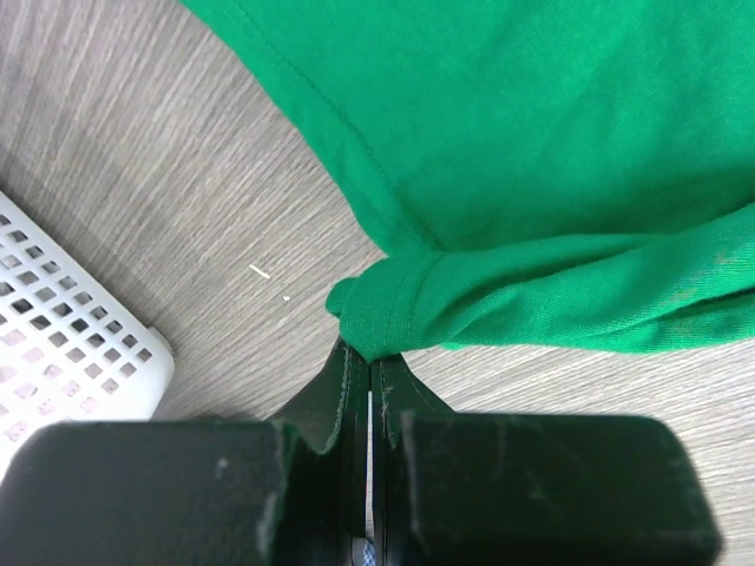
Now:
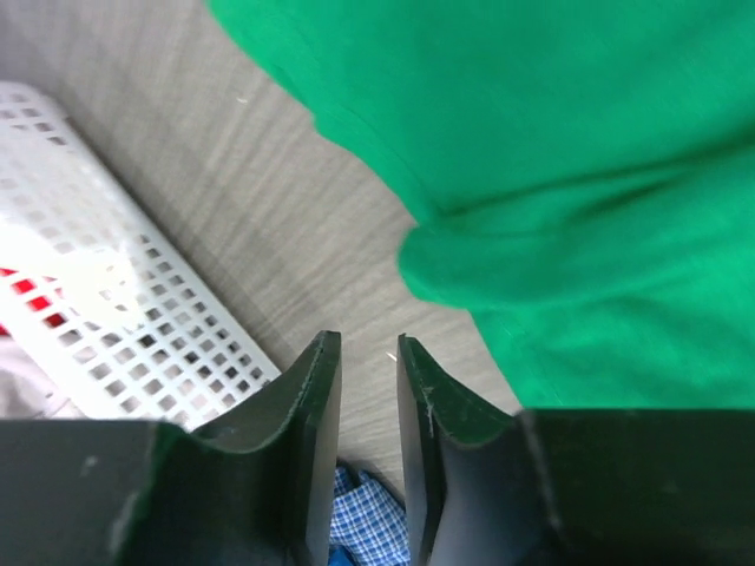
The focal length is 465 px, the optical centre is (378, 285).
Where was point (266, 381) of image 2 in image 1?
[112, 322]
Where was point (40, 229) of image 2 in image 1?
out of view
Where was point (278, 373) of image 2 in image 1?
[130, 316]
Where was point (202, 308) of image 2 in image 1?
[23, 239]
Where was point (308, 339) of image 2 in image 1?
[161, 267]
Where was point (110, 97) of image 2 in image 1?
out of view
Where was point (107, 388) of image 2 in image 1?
out of view
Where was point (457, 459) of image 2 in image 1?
on the gripper
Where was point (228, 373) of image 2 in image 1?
[59, 310]
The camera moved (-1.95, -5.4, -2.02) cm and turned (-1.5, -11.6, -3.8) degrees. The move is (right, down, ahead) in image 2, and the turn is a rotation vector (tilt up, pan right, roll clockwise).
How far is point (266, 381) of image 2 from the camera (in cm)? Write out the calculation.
Match in image 1: (112, 322)
Lens distortion: small
Corrected for the turn = (112, 322) rotated by (1.5, 11.6, 3.8) degrees = (224, 294)
Parallax in y = 294 - 381 = -87 px
Pixels from centre = 294 - 285 = 9 px
Depth = (focal length * move down - pixels from centre * move ahead) / parallax = (465 * (-5.4) - 9 * (-2.02)) / (-87) = (-2511 - (-18.18)) / (-87) = -2492.82 / (-87) = 28.7 cm
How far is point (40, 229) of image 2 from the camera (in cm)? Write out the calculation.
Match in image 1: out of view, so can't triangulate
Estimated depth: about 23.0 cm
